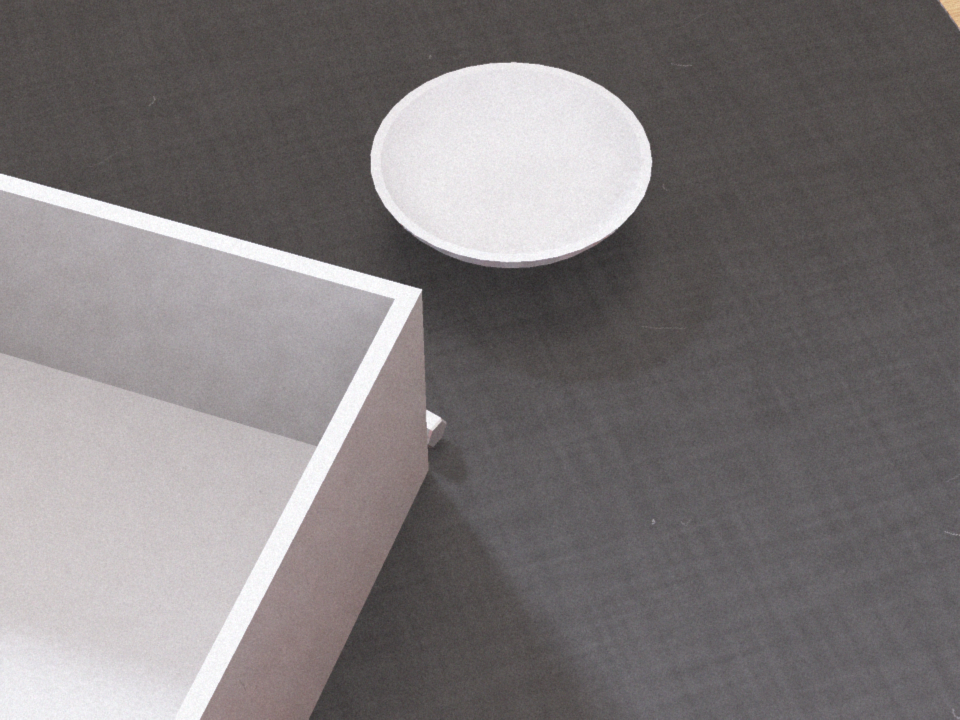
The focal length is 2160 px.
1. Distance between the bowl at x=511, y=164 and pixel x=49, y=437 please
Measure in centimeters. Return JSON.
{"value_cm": 16.8}
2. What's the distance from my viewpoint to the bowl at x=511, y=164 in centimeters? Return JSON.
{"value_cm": 67.1}
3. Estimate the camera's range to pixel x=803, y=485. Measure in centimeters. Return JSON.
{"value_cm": 59.6}
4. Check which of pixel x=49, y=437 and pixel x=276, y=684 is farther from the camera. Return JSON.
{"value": "pixel x=49, y=437"}
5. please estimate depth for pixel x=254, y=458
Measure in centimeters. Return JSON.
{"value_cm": 59.9}
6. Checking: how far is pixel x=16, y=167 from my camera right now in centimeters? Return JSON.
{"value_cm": 67.6}
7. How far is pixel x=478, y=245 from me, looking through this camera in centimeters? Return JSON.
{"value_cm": 64.8}
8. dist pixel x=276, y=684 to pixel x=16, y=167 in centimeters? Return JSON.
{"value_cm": 23.4}
